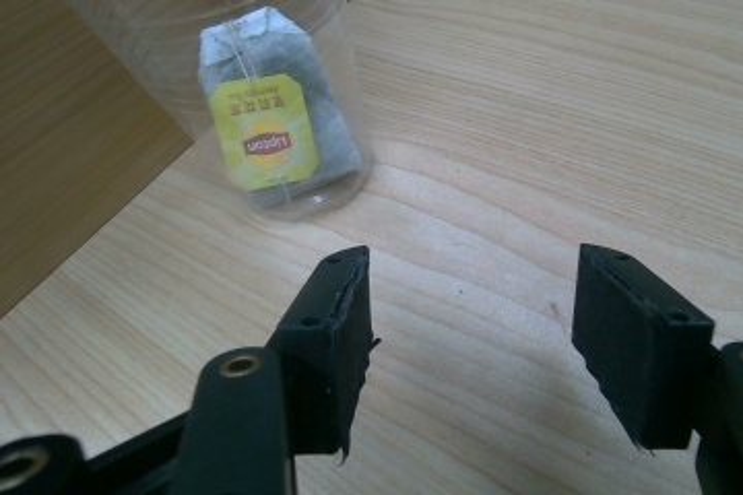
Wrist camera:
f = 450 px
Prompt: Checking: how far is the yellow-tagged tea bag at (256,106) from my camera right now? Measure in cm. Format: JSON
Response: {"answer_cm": 13.7}

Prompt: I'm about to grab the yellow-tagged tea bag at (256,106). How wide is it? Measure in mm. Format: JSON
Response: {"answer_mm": 27}

